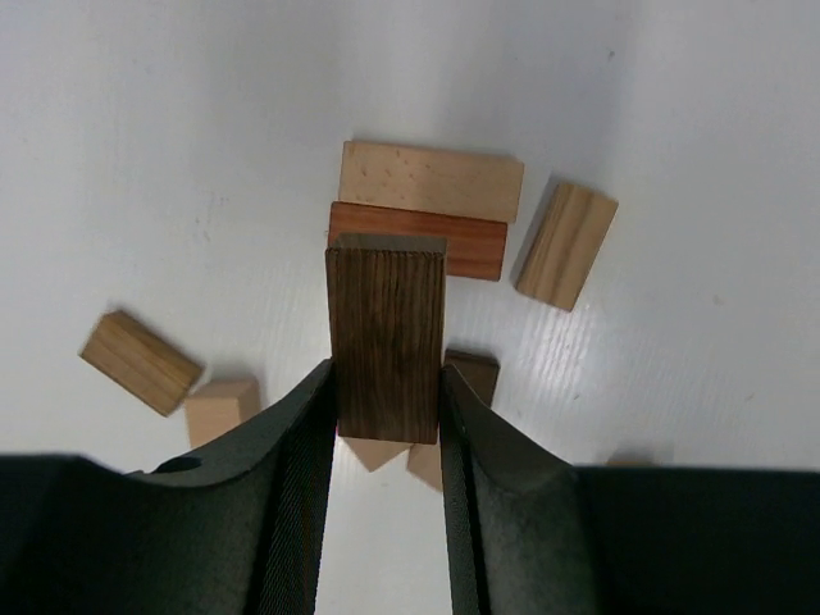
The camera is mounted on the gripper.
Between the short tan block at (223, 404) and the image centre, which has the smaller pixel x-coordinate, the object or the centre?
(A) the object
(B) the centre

(A)

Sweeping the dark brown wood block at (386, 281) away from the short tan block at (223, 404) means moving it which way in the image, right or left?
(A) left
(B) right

(B)

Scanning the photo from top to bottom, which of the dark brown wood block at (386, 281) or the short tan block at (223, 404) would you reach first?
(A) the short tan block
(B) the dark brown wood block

(B)

